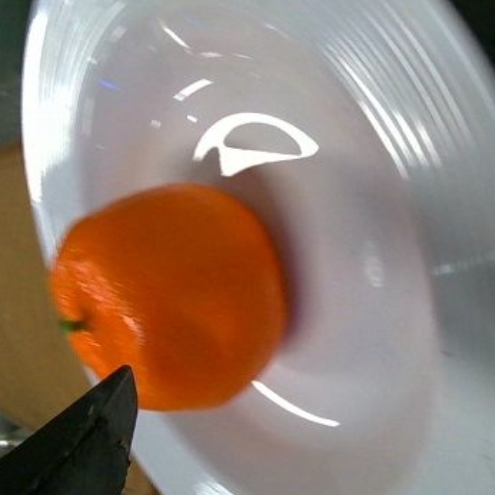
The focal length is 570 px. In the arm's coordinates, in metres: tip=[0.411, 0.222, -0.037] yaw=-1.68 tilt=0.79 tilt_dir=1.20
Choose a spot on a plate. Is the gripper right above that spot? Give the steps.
Plate: at (263, 52)
Where the gripper would land: (432, 335)
Error right in the image ≈ -0.064 m
Error up in the image ≈ 0.054 m
Image right, in the arm's axes = (cos(yaw), sin(yaw)) = (cos(-1.68), sin(-1.68)) = (-0.109, -0.994)
Image up, in the arm's axes = (-sin(yaw), cos(yaw)) = (0.994, -0.109)
Move = error right × image right + error up × image up = -0.064 × (-0.109, -0.994) + 0.054 × (0.994, -0.109) = (0.061, 0.058) m
New position = tip + move = (0.411, 0.222) + (0.061, 0.058) = (0.472, 0.280) m
Length of the move = √(0.061² + 0.058²) = 0.084 m
Lined up (within 0.02 m)? 0.084 ≥ 0.02, so no
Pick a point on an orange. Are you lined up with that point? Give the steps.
Orange: at (169, 281)
Where the gripper would land: (432, 335)
Error right in the image ≈ -0.072 m
Error up in the image ≈ -0.005 m (as if seen from straight overhead; perspective puts the point's pixel above the landing spot)
Image right, in the arm's axes = (cos(yaw), sin(yaw)) = (cos(-1.68), sin(-1.68)) = (-0.109, -0.994)
Image up, in the arm's axes = (-sin(yaw), cos(yaw)) = (0.994, -0.109)
Move = error right × image right + error up × image up = -0.072 × (-0.109, -0.994) + (-0.005) × (0.994, -0.109) = (0.003, 0.072) m
New position = tip + move = (0.411, 0.222) + (0.003, 0.072) = (0.414, 0.294) m
Length of the move = √(0.003² + 0.072²) = 0.072 m
Lined up (within 0.02 m)? 0.072 ≥ 0.02, so no
